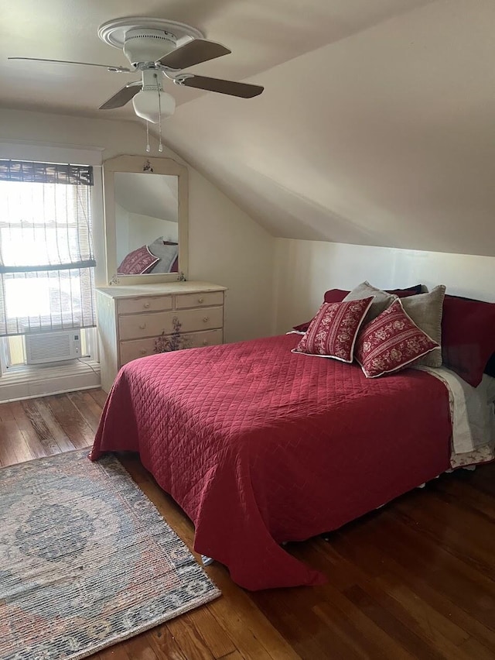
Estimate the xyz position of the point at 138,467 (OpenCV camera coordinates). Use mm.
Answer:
(-636, 798, 2963)

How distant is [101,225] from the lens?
13.2 feet

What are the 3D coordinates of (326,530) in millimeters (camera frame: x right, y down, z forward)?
(351, 894, 2279)

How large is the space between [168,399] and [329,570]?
3.50 feet

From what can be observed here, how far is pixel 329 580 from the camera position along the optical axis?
2.09 m

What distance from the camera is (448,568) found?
217 cm

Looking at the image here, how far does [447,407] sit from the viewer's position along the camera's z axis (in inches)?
106

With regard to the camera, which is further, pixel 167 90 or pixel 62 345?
pixel 62 345

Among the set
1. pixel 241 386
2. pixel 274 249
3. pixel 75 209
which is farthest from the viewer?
pixel 274 249

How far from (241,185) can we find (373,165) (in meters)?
1.54

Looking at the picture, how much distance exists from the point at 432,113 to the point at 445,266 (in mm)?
1397

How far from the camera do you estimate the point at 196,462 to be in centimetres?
229

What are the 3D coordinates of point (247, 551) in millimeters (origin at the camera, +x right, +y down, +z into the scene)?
(2, 868, 2004)

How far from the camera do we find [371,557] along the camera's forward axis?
2230mm

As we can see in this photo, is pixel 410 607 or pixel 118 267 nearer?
pixel 410 607

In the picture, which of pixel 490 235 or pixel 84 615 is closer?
pixel 84 615

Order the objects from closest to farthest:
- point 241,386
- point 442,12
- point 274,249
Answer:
point 442,12 < point 241,386 < point 274,249

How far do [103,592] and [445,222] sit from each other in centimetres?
259

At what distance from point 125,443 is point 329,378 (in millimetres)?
1260

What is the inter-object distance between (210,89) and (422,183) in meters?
1.29

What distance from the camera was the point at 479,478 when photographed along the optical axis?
2.89 meters

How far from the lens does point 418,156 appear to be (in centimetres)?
252

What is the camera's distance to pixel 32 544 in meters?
2.28
